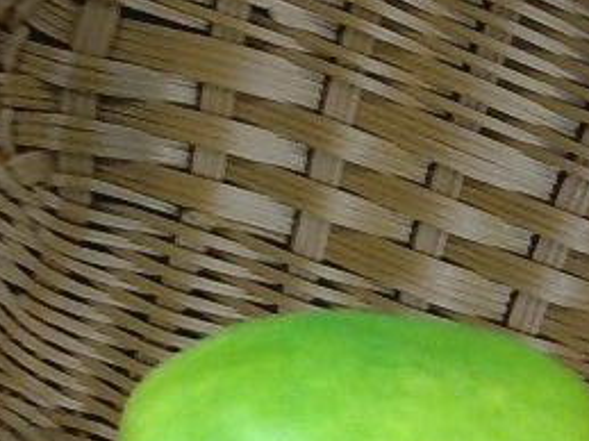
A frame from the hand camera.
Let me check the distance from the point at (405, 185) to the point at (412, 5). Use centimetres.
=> about 5 cm
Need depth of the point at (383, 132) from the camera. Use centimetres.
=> about 27 cm
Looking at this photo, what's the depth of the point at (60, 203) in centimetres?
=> about 26 cm
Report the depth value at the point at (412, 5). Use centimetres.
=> about 26 cm
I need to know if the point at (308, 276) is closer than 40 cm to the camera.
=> yes
